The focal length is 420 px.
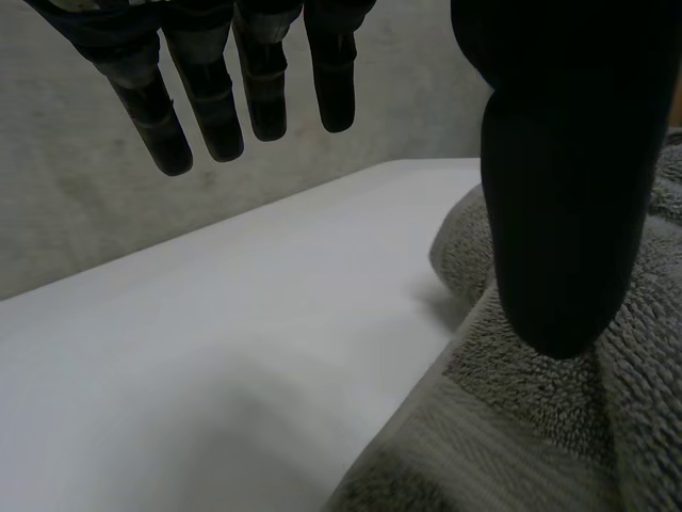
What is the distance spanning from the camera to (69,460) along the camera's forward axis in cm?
22.4

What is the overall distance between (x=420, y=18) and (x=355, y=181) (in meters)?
0.46

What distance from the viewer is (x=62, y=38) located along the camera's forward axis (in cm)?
51.3

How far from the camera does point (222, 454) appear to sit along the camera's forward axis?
8.20 inches

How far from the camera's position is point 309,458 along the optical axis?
0.648ft

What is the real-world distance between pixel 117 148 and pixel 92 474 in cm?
48.1

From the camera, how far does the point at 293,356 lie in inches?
11.04

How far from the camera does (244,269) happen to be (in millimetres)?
458

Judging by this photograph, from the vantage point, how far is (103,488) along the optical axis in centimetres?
20.1

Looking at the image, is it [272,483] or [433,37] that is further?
[433,37]

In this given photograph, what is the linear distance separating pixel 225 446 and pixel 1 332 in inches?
13.65

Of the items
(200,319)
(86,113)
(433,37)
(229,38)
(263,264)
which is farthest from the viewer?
(433,37)

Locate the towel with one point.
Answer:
(533,428)

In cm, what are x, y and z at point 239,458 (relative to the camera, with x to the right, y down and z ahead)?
(-5.0, 9.8, 20.5)

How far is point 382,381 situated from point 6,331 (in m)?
0.40

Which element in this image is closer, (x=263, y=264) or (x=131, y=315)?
(x=131, y=315)

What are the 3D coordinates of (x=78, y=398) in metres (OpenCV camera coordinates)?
(-0.178, 0.094, 0.279)

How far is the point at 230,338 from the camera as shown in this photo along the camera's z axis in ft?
1.04
